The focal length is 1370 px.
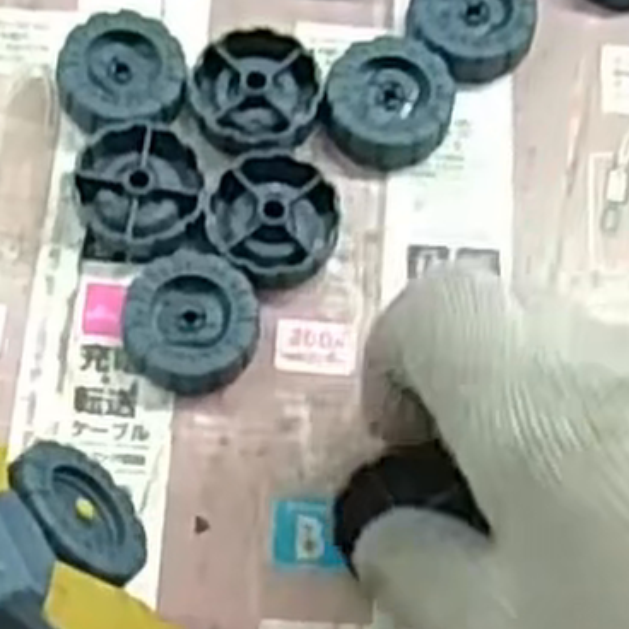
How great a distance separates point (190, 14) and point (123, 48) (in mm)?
31

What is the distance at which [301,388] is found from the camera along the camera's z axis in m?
0.391

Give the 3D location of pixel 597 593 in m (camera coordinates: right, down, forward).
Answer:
(0.057, 0.056, 0.276)

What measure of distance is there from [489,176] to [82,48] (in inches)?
5.06

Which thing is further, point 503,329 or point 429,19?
point 429,19

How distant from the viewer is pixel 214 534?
14.63 inches

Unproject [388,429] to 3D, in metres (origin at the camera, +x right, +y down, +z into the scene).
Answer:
(0.019, 0.030, 0.351)

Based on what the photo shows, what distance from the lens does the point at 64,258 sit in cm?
40.2

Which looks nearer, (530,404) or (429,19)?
(530,404)

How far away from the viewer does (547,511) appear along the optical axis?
0.282m

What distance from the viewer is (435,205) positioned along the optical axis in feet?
1.375

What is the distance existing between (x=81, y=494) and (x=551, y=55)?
21.9 centimetres

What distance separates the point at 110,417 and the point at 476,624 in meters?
0.132

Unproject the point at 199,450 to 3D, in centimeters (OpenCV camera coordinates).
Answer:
(-3.2, 3.8, 38.1)

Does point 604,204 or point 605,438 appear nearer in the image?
point 605,438

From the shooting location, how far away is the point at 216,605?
0.364 m

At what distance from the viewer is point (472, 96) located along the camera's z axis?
0.436 metres

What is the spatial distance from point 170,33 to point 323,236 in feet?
0.264

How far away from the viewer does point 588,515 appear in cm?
27.8

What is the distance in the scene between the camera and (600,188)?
0.426 m

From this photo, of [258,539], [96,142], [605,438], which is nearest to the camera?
[605,438]

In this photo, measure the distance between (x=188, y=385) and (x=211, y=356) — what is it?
0.034 feet

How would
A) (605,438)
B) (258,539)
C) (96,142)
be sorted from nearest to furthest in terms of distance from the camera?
1. (605,438)
2. (258,539)
3. (96,142)
